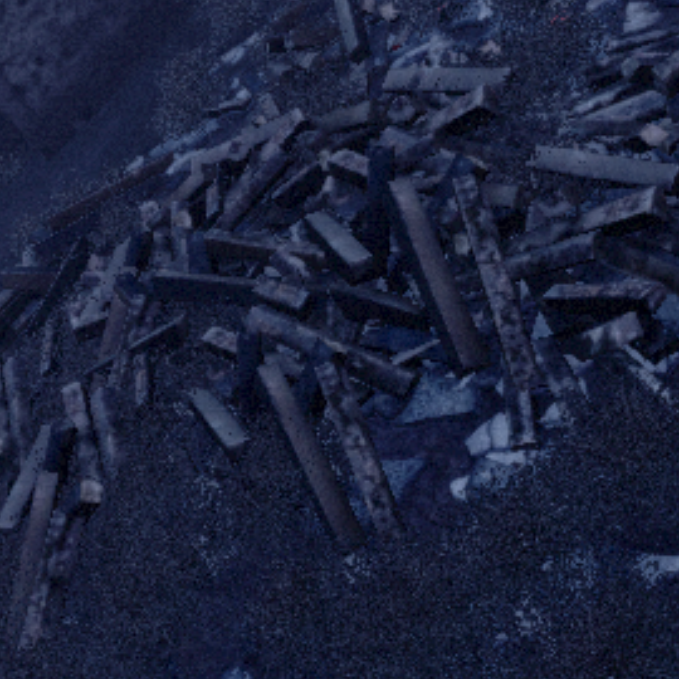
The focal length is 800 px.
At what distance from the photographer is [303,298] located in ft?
23.6

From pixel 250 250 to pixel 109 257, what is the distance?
9.81 feet

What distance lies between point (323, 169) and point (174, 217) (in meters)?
1.80

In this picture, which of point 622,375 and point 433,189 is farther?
point 433,189

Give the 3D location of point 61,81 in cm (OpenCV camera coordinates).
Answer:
(-490, -432, 1469)

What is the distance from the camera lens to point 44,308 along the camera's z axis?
9.93 m

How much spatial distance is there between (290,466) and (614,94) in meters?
3.97

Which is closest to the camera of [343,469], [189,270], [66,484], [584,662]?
[584,662]

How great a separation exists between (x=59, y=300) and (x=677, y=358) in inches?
288

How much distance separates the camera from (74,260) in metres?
10.2

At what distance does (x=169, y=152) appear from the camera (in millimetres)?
11551

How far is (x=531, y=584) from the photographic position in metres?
4.55

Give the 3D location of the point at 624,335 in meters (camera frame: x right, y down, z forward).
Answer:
(1.69, 0.03, 5.18)

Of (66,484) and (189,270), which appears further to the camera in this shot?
(189,270)

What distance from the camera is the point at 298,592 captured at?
5.01 m

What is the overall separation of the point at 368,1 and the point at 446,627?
842 cm

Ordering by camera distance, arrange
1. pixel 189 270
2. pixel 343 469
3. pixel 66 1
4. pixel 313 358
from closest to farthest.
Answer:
pixel 343 469, pixel 313 358, pixel 189 270, pixel 66 1

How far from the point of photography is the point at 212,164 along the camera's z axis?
9777mm

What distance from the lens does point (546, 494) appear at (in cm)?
482

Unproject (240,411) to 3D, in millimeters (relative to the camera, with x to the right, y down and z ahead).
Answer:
(-835, 615, 6584)

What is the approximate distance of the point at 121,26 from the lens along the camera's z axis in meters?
14.9

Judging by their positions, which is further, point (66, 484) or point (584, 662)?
point (66, 484)

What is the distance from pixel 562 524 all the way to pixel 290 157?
548 cm
